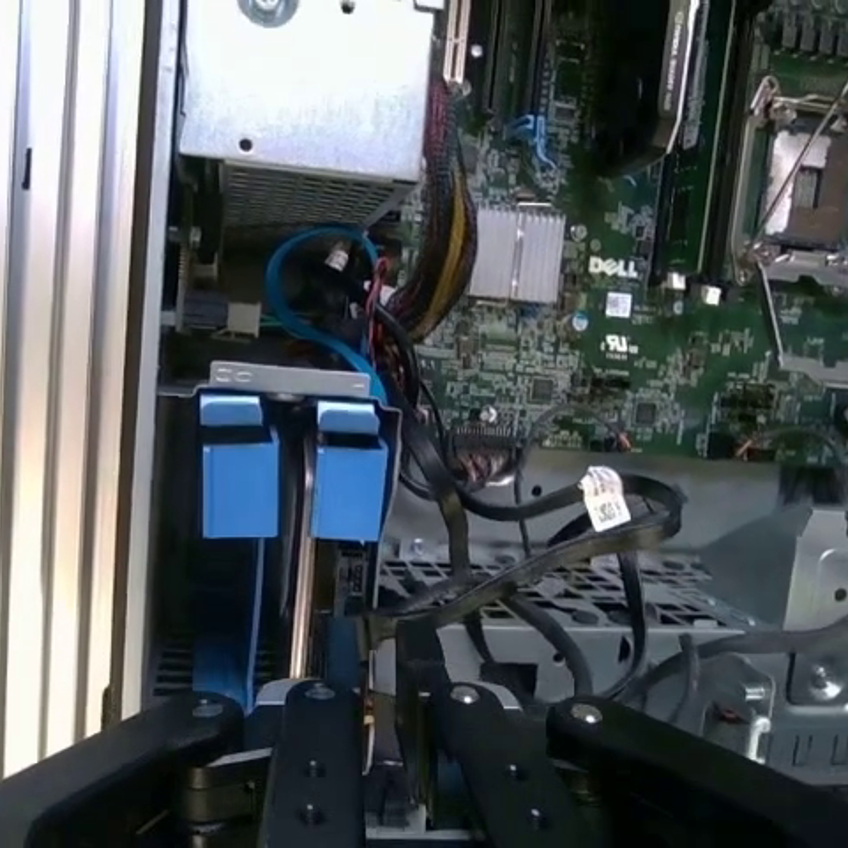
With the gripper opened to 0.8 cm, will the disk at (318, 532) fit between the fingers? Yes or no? No.
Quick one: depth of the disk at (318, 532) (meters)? 0.196 m.
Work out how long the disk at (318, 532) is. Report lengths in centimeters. 4.0 cm.
